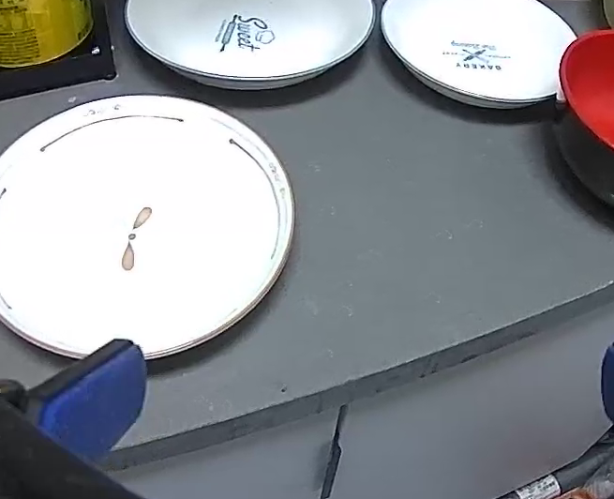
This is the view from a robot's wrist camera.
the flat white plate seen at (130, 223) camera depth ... 436 millimeters.
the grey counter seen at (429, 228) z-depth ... 459 millimeters.
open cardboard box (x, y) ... Not found.
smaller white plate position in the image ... (478, 41)
